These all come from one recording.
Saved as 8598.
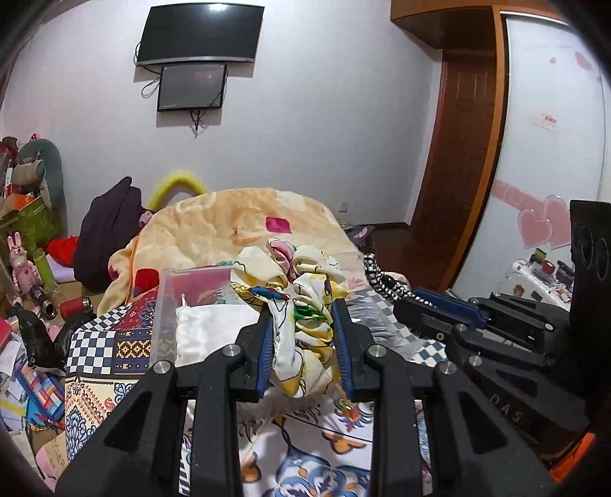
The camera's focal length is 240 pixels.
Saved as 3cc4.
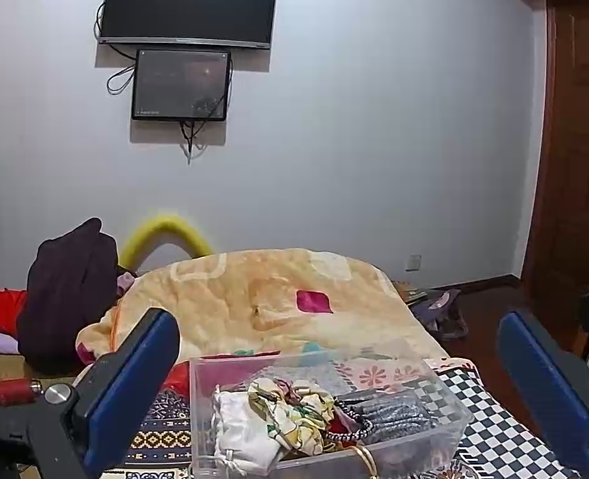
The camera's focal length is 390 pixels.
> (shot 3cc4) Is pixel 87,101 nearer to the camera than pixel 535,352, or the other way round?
pixel 535,352
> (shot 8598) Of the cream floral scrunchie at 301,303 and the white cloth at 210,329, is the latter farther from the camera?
yes
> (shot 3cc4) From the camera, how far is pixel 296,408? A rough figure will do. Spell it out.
three hundred twenty-four millimetres
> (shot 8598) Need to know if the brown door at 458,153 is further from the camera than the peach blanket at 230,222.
yes
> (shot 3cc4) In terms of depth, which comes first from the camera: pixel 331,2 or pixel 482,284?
pixel 331,2
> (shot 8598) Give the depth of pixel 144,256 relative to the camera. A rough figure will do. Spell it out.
five hundred thirty-nine millimetres
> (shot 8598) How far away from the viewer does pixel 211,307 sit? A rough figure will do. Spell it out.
one hundred eighty millimetres
